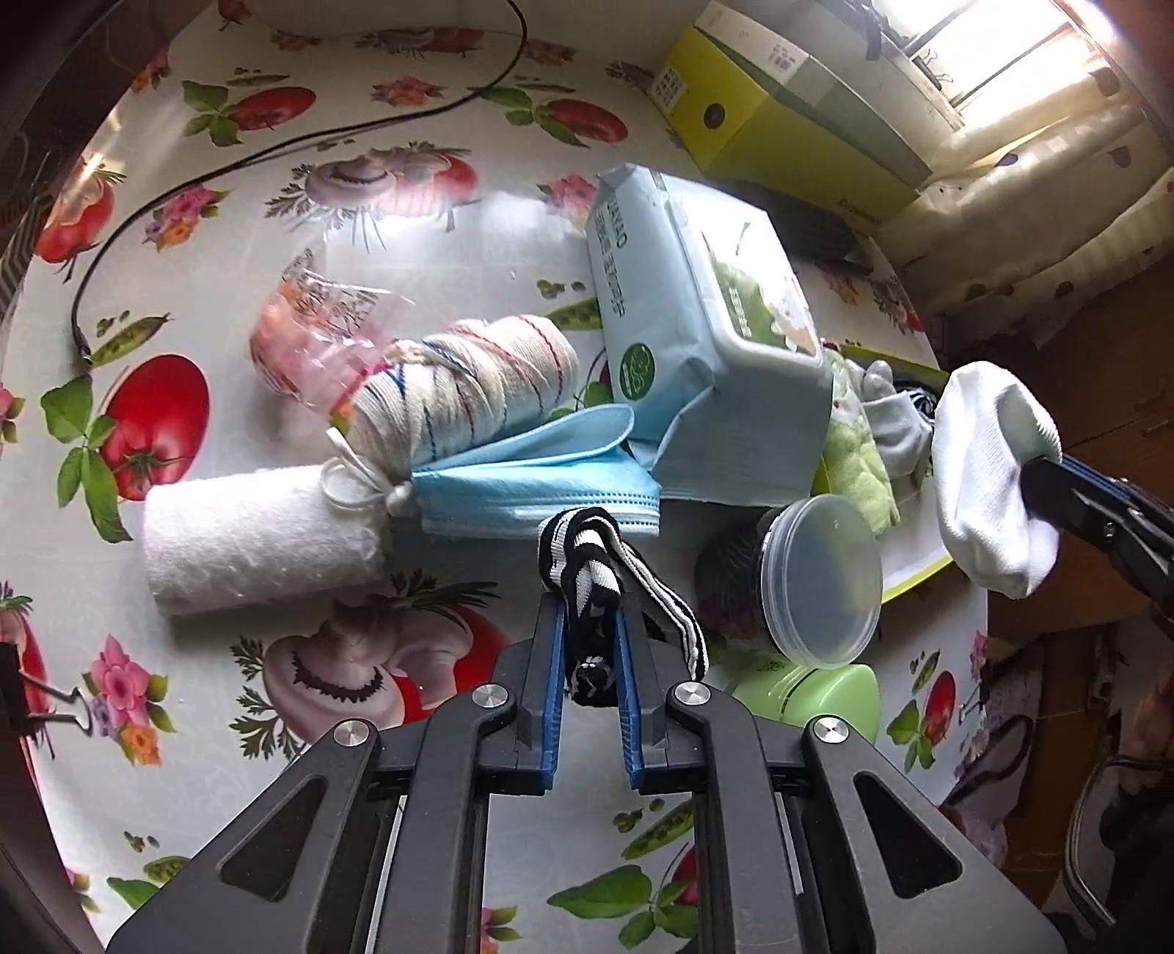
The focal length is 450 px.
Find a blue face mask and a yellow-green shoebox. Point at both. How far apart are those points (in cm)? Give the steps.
Blue face mask: at (499, 488), depth ≈ 14.1 cm
Yellow-green shoebox: at (735, 130), depth ≈ 24.8 cm
Difference across the image ≈ 31.0 cm
Depth difference = 24.8 - 14.1 = 10.7 cm
Straight-line distance = √(difference across the image² + depth difference²) = √(31.0² + 10.7²) = 32.8 cm
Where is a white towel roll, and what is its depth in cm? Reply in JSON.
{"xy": [246, 538], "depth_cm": 12.0}
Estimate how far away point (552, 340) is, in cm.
15.8
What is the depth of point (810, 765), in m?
0.060
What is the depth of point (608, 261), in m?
0.194
